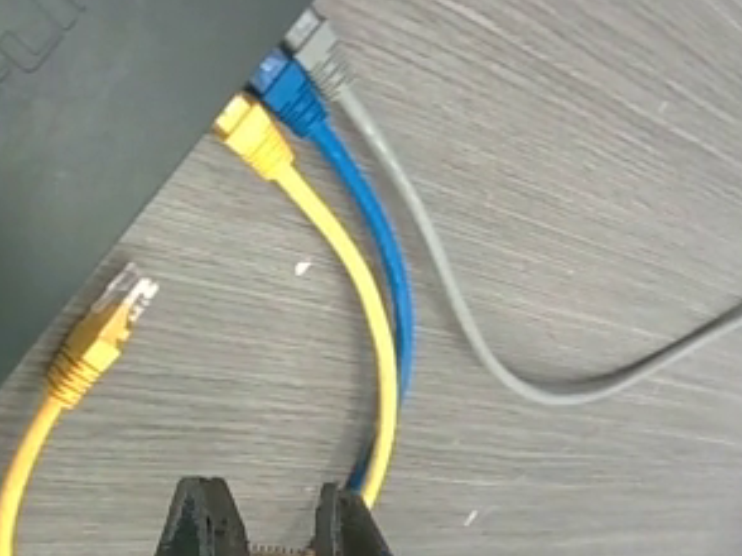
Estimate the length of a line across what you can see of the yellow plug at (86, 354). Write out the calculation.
Real size: about 4.3 cm
Edges: (53, 400), (145, 277)
Apparent size = sqrt((145 - 53)^2 + (400 - 277)^2) = 154 px
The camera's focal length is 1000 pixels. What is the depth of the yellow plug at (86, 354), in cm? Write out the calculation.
Depth = focal length * real size / apparent size = 1000 * 4.3 / 154 = 27.9 cm
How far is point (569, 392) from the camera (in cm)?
44.4
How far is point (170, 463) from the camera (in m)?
0.328
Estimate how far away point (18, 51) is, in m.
0.208
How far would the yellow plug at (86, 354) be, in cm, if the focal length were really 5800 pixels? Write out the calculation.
Depth = focal length * real size / apparent size = 5800 * 4.3 / 154 = 161.9 cm
